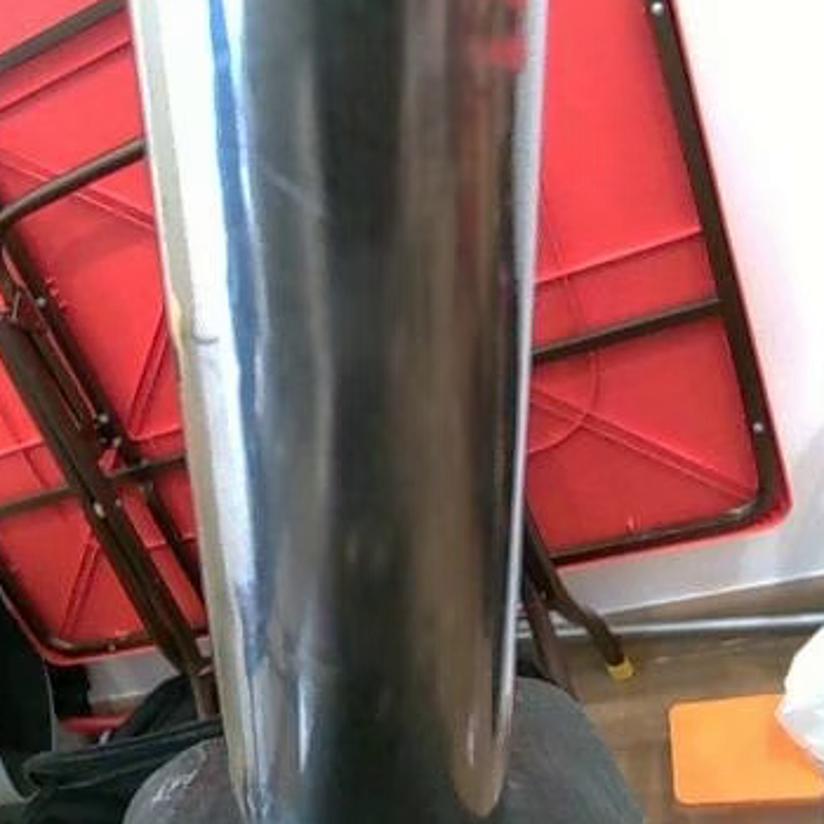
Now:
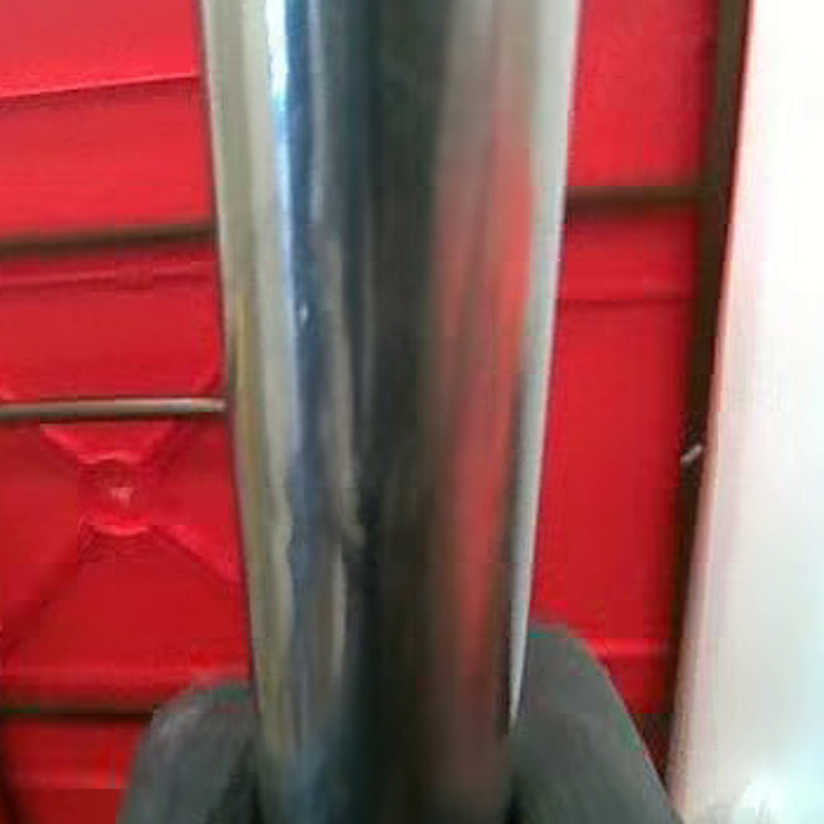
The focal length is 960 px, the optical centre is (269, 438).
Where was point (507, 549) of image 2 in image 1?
on the gripper
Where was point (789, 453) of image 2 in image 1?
[790, 3]
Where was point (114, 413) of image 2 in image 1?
hidden
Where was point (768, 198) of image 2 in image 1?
out of view
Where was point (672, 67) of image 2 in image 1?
out of view
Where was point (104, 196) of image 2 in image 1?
out of view
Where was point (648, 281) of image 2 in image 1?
out of view
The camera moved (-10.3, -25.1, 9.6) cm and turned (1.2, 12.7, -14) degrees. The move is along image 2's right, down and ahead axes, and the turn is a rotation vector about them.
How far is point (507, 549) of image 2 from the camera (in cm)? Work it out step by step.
Match in image 1: it moves with the camera, so can't triangulate
Depth by eye ≈ 6.3 cm
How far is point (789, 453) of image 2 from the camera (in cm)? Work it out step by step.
Match in image 1: (790, 3)
Lens distortion: small
With the camera's turn undone = (790, 3) rotated by (-1.2, -12.7, 14) degrees = (615, 167)
Shift in y = 167 - 453 = -286 px
Pixels from centre = 167 - 438 = -271 px
Depth = (focal length · move down - pixels from centre · move ahead) / shift = (960 · (-25.1) - (-271) · 9.6) / (-286) = (-24096 - (-2601.6)) / (-286) = -21494.4 / (-286) = 75.2 cm
